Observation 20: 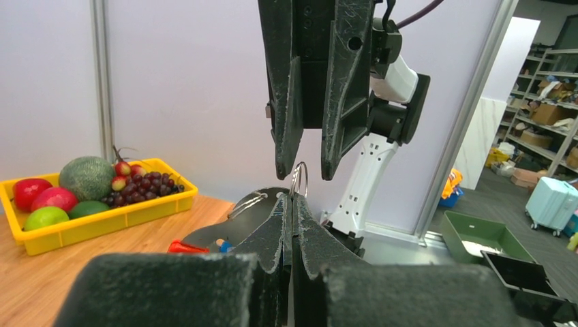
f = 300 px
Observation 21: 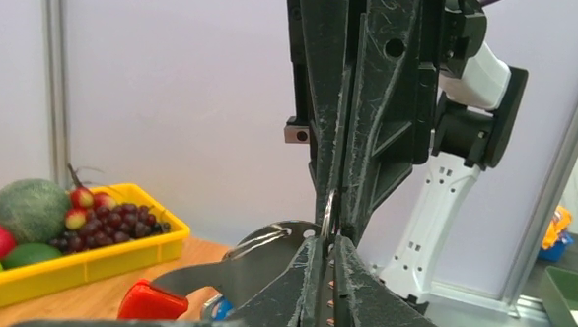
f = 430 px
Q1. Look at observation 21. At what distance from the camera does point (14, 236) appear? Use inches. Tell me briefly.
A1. Roughly 28.4 inches.

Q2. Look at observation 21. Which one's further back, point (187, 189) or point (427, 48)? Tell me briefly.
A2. Point (187, 189) is further.

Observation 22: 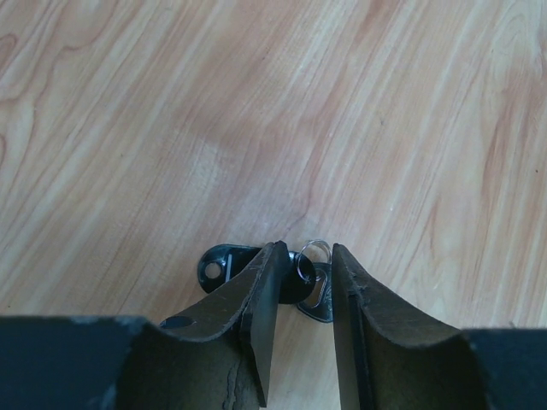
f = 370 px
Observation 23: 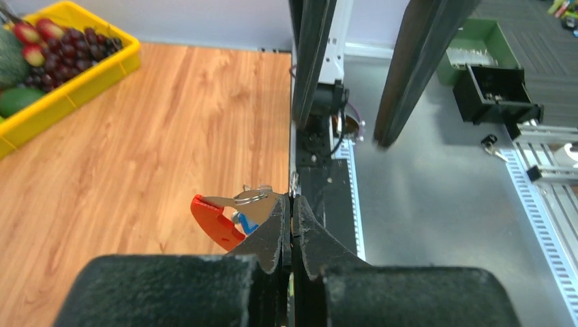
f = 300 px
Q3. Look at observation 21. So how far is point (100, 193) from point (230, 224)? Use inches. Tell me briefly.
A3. approx 10.4 inches

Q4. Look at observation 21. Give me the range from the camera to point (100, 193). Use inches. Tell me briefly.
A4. The depth is 33.2 inches.

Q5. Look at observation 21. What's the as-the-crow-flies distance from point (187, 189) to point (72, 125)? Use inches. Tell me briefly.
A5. Around 11.5 inches, point to point.

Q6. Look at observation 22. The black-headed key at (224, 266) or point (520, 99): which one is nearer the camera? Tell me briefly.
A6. Closer: the black-headed key at (224, 266)

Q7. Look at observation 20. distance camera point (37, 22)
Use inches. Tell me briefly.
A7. 28.8 inches.

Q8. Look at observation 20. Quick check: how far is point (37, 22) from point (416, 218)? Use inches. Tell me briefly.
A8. My estimate is 44.8 inches.

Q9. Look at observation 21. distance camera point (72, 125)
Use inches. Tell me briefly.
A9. Depth: 39.1 inches.

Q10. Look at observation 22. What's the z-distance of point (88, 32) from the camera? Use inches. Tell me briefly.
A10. It's roughly 5.9 inches from the lens.

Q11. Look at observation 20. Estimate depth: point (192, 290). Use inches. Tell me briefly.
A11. It's about 1.2 inches away.

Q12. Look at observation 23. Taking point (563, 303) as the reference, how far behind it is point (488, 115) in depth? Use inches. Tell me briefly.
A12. About 6.6 inches further away.

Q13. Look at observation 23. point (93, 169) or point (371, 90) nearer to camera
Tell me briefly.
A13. Point (93, 169) is the nearer one.

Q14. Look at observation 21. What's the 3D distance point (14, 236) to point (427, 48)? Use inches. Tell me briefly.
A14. They're about 29.3 inches apart.

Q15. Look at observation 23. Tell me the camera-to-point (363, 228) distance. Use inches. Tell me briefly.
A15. It's 20.7 inches away.

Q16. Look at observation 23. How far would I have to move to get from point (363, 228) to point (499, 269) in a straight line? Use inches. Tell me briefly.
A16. About 9.7 inches.

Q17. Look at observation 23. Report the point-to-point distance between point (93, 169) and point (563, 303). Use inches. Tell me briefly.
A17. Roughly 33.5 inches in a straight line.

